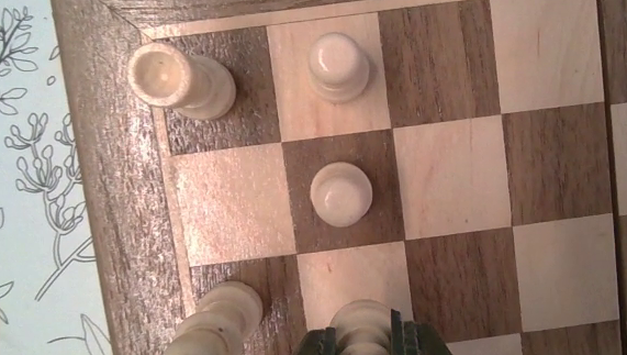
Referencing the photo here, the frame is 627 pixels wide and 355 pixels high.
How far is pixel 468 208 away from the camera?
0.410 feet

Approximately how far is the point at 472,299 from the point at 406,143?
0.047 metres

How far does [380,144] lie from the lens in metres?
0.126

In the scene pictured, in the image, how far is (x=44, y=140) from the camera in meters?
0.159

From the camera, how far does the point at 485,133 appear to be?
0.123 meters

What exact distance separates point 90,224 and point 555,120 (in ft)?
0.426

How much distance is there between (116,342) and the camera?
13.7 centimetres

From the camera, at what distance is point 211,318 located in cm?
10.8

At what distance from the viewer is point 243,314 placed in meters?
0.121

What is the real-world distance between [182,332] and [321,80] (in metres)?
0.062

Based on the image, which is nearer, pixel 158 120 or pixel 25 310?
pixel 158 120

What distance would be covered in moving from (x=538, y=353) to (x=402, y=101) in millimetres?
80

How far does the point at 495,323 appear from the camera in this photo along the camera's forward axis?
0.127 m

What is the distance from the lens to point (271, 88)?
0.127m

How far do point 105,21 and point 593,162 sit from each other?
0.136 m

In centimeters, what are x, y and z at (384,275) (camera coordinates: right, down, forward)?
(2.0, 2.7, 12.8)

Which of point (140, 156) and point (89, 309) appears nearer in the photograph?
point (140, 156)

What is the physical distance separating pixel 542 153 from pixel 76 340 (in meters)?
0.158

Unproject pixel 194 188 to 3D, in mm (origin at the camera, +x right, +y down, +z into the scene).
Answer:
(-31, 3, 131)

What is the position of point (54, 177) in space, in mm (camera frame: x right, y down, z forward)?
(-82, 0, 159)
